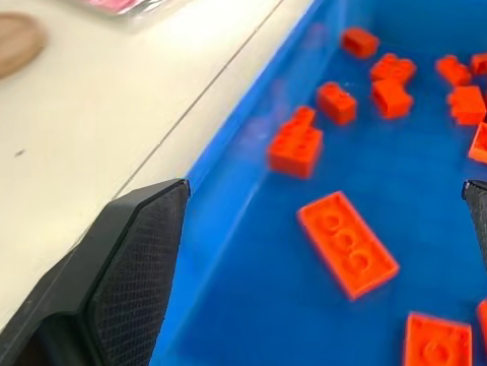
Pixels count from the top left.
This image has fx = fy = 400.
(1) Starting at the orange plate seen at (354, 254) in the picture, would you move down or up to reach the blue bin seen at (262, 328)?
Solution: down
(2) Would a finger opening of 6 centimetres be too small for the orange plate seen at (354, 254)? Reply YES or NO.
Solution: NO.
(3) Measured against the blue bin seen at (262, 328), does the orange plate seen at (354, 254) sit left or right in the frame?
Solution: right
